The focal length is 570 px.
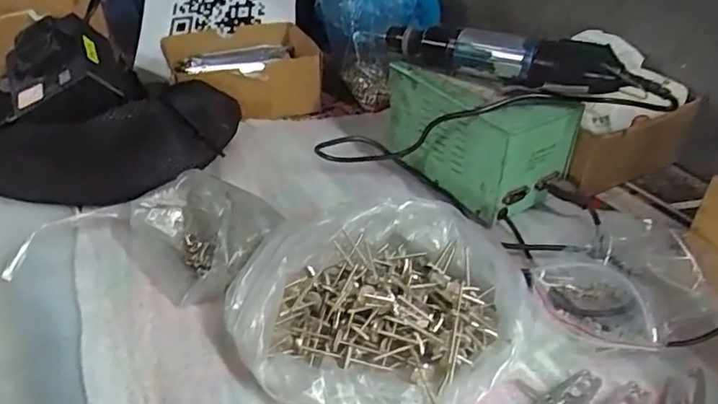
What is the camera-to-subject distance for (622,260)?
41.4 centimetres

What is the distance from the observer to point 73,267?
437 millimetres

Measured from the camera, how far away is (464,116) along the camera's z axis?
46.6 cm

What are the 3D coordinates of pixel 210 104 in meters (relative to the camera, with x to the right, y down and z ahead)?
(-0.144, -0.095, 0.554)

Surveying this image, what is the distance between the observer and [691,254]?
0.393 meters

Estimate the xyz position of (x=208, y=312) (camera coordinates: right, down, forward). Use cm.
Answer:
(-10.7, 7.9, 40.7)

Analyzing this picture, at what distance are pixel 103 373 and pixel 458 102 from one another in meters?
0.335

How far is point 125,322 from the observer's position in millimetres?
397

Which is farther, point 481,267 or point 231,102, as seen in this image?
point 231,102

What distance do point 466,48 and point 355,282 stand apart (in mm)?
235

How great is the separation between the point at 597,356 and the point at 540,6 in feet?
1.634

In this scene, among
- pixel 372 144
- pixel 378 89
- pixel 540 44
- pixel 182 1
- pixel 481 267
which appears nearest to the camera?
pixel 481 267

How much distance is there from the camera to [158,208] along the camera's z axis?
463mm

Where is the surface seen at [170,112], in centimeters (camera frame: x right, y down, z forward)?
(-17.3, -8.1, 52.2)

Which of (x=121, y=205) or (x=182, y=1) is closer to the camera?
(x=121, y=205)

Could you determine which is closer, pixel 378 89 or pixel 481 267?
pixel 481 267

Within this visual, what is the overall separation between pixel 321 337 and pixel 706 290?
0.263 meters

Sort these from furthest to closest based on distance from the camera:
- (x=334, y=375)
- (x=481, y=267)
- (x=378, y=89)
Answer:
(x=378, y=89)
(x=481, y=267)
(x=334, y=375)

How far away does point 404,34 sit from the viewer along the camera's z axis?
54.2 centimetres

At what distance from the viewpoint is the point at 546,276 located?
0.424 m

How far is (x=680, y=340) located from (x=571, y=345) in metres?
0.068

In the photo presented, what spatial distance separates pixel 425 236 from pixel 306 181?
16.5 cm

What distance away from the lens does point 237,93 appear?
23.97 inches
